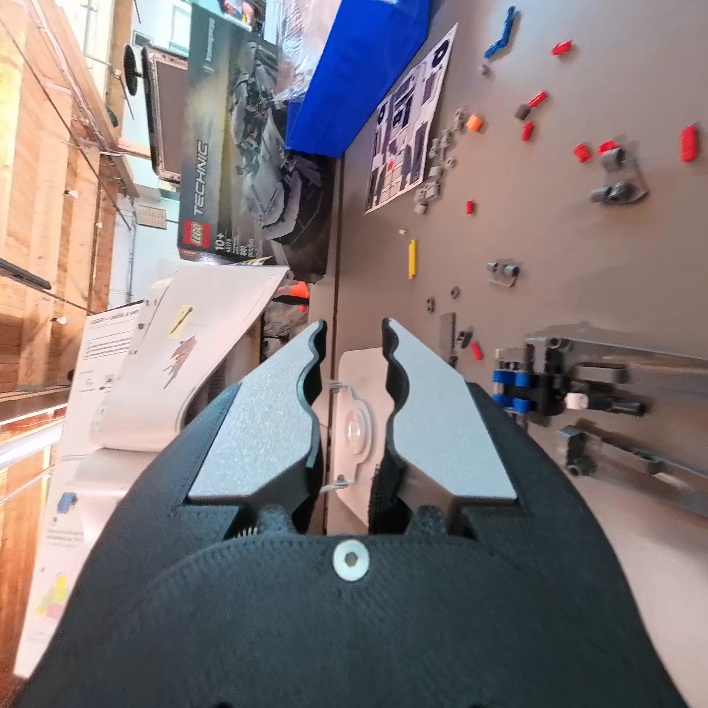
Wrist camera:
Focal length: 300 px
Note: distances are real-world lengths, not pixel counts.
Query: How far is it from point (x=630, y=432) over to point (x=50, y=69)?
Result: 721.5 cm.
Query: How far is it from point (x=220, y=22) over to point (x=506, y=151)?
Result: 56.9 cm.
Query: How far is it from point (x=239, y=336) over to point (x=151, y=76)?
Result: 77.1 cm.
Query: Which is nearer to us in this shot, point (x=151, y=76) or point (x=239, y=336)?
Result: Point (x=239, y=336).
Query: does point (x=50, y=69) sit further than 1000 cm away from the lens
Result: No.
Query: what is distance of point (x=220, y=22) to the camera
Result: 48.4 cm.
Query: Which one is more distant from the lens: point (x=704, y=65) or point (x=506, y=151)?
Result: Point (x=506, y=151).
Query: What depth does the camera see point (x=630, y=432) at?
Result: 15.2 cm.
